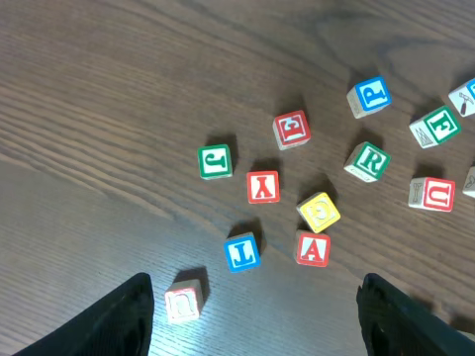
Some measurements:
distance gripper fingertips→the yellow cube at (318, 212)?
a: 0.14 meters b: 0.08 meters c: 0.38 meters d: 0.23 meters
d
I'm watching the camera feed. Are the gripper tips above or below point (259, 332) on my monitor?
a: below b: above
b
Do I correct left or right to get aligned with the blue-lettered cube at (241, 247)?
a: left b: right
a
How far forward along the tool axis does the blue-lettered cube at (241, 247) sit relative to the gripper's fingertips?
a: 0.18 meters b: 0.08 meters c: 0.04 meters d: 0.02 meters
a
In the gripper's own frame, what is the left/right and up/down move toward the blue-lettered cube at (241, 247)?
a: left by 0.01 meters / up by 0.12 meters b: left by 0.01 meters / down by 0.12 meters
b
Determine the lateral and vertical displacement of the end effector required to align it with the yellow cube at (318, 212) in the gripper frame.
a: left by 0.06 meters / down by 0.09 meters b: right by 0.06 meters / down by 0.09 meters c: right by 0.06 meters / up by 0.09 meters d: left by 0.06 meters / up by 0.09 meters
b
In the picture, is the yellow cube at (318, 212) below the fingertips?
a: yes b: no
b
